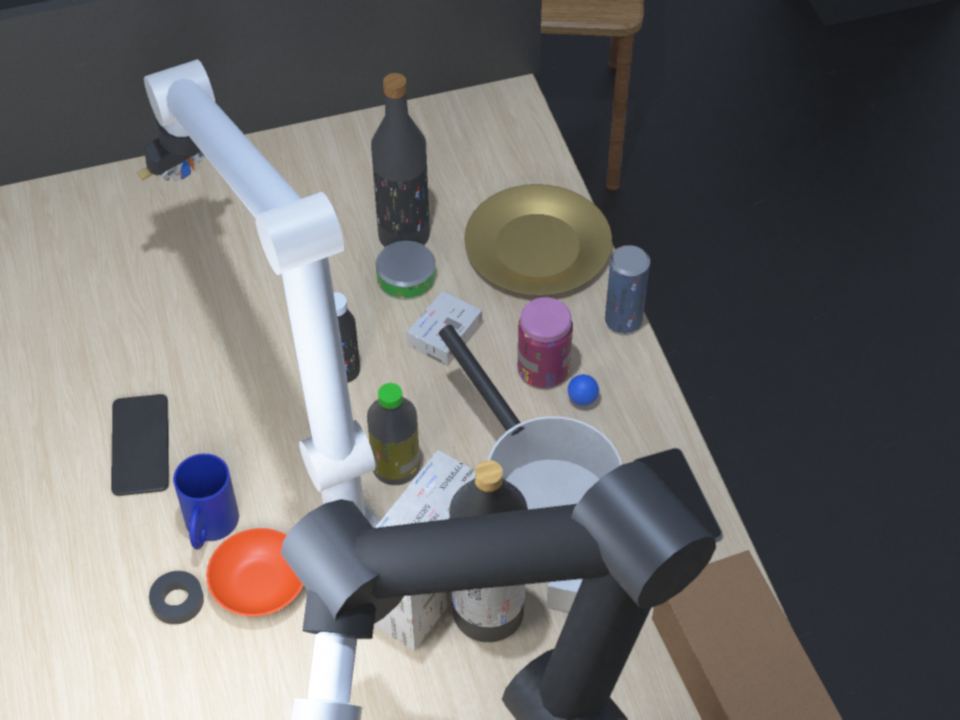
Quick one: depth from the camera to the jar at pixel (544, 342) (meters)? Maybe 2.10 m.
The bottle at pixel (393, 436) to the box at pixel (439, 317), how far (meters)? The distance is about 0.27 m.
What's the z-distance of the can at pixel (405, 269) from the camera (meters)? Somewhere near 2.26 m.
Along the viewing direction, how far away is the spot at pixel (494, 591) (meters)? The depth is 1.85 m.
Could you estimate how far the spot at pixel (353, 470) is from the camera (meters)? 1.86 m from the camera.
